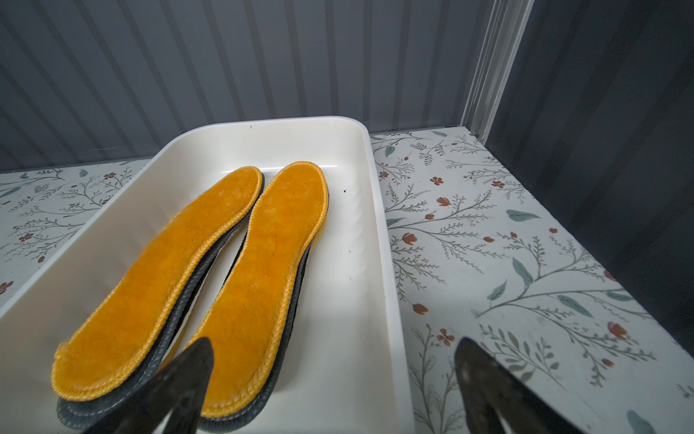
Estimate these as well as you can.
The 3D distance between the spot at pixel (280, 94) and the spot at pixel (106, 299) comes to 34.7 centimetres.
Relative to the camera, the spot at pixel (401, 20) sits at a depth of 35.6 centimetres.
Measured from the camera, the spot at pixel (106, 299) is 18.9 centimetres away.
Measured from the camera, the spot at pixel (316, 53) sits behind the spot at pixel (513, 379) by 30.7 centimetres.
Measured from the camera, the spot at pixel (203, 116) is 43.1 centimetres away.
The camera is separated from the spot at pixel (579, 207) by 26.1 centimetres.
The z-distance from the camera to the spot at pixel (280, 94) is 41.4 centimetres.
